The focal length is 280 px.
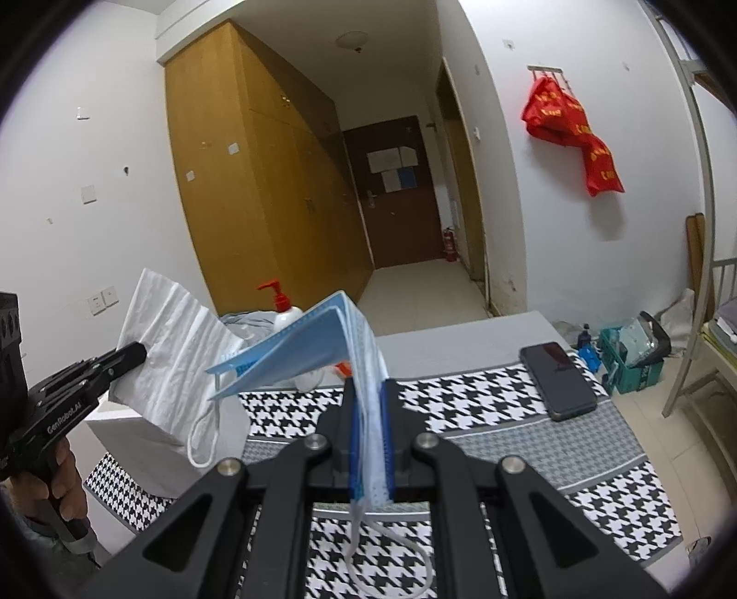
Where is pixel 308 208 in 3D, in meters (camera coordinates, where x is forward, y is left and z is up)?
(1.987, 0.457, 0.793)

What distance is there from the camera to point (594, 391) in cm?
29.2

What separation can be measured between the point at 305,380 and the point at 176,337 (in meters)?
0.288

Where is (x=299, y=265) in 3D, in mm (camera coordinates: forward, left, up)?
(1767, 451, 312)

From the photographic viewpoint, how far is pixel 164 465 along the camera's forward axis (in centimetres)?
23.9

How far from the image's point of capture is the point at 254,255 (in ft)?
4.905

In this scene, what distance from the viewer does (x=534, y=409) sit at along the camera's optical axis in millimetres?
314

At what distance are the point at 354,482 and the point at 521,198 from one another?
133.6 cm

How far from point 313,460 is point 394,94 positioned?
13.651 feet

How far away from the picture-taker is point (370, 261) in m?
3.918

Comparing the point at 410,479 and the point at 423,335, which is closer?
the point at 410,479

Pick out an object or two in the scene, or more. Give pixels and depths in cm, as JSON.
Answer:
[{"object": "blue face mask", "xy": [317, 350], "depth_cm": 14.0}, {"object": "dark phone", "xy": [558, 380], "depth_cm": 32.7}, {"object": "white foam box", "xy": [151, 436], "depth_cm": 22.0}]

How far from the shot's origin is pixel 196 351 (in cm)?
22.1

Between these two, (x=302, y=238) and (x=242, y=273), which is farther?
(x=302, y=238)

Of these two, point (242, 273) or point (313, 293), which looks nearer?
point (242, 273)

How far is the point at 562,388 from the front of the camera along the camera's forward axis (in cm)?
31.2

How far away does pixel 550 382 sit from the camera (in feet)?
1.083

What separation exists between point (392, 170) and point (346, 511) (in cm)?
384.7
